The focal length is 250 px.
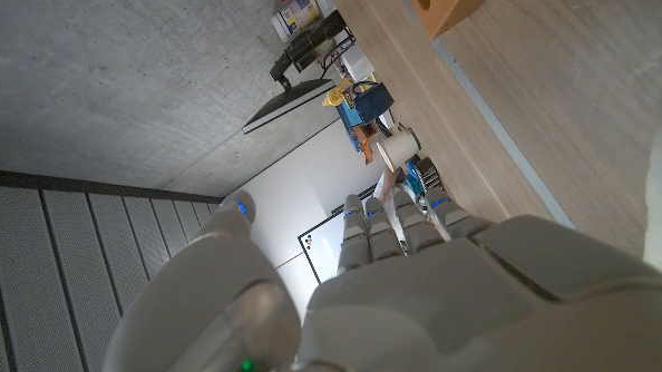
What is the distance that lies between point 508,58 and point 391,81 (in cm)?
31.4

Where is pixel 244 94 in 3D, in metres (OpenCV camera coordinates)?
(-0.533, -0.516, 1.514)

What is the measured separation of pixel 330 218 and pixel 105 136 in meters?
1.521

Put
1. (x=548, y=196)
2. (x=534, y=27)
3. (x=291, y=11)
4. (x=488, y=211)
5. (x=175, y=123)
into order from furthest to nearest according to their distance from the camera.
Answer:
(x=175, y=123) → (x=291, y=11) → (x=488, y=211) → (x=548, y=196) → (x=534, y=27)

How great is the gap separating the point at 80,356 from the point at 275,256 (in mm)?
1484

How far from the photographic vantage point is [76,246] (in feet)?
4.075

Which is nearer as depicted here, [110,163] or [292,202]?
[110,163]

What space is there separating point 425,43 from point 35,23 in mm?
1151

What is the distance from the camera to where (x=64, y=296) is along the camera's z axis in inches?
43.22

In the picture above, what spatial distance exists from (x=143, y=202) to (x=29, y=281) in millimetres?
761

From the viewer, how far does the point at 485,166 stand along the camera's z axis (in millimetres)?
319

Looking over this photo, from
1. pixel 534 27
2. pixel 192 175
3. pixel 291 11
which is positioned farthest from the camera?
pixel 192 175

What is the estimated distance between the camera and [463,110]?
301 millimetres

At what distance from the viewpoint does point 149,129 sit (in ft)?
4.433

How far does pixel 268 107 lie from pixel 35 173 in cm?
131.3

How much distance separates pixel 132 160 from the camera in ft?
4.907

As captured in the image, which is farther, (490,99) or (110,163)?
(110,163)

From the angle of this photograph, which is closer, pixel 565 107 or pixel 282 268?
pixel 565 107

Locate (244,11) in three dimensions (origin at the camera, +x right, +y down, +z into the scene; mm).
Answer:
(-378, -695, 1083)

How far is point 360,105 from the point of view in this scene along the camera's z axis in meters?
0.742

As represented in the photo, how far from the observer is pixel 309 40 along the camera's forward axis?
2.223 feet

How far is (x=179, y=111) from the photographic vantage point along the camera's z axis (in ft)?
4.458

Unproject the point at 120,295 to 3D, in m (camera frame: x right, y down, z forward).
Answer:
(-1.163, 0.558, 1.309)
